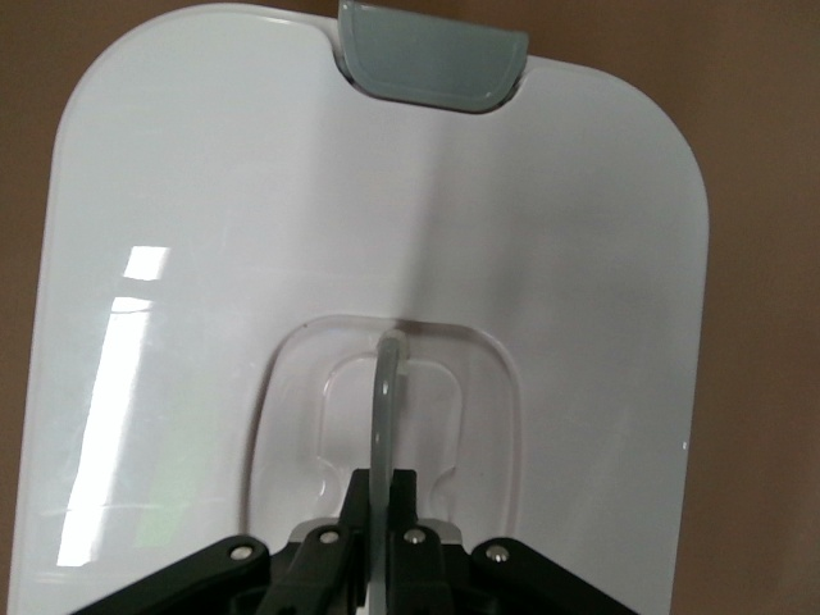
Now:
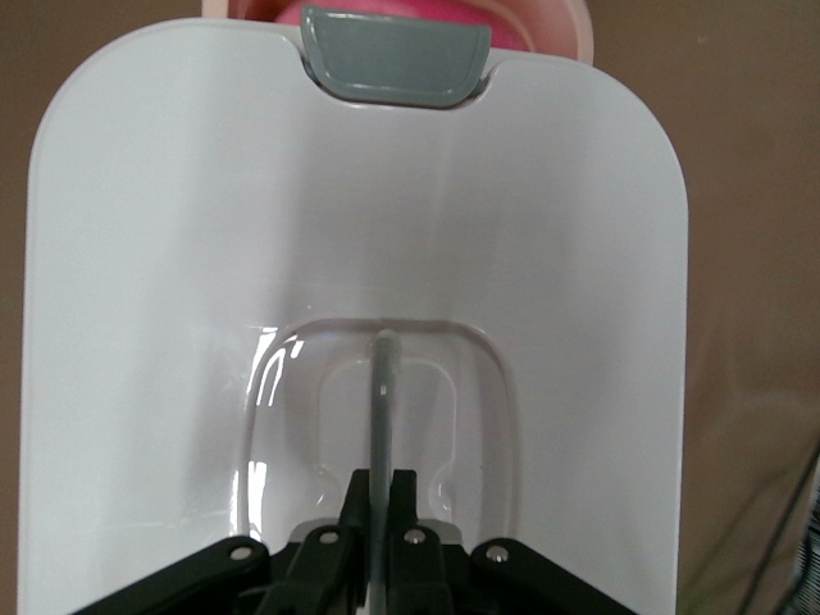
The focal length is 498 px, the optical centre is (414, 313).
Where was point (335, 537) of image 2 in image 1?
on the gripper
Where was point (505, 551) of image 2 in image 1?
on the gripper
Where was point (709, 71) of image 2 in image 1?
out of view
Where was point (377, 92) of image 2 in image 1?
moved
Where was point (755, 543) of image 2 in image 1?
out of view
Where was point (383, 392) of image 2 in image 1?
moved
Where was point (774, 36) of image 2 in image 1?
out of view
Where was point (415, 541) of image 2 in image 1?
on the gripper
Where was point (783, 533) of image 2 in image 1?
out of view
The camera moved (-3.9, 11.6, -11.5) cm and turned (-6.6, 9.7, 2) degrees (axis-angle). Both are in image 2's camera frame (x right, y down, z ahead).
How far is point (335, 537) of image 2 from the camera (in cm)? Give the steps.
Same point in image 1: it moves with the camera, so can't triangulate
Depth by eye ≈ 11.7 cm
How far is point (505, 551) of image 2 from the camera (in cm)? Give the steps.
Same point in image 1: it moves with the camera, so can't triangulate
Depth by eye ≈ 10.9 cm
